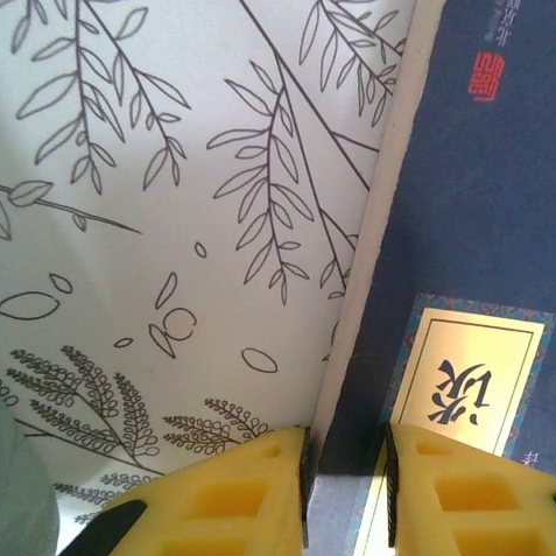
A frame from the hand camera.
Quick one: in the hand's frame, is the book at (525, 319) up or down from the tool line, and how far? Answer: 2.5 centimeters up
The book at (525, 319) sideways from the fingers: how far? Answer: 3.5 centimeters to the right
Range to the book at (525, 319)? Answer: about 9.1 centimeters
